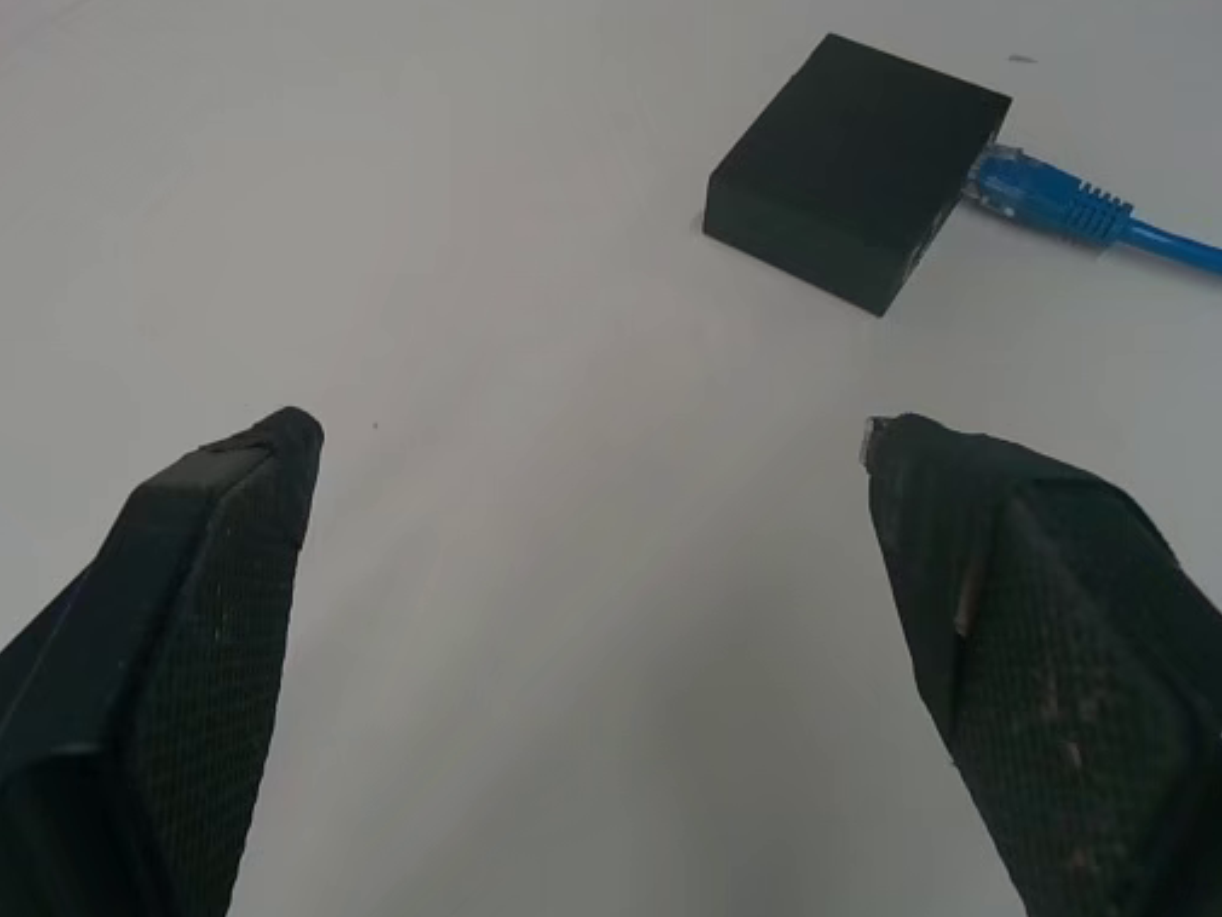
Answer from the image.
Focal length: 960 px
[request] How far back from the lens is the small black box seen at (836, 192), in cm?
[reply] 19.5
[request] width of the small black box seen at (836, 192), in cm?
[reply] 4.4
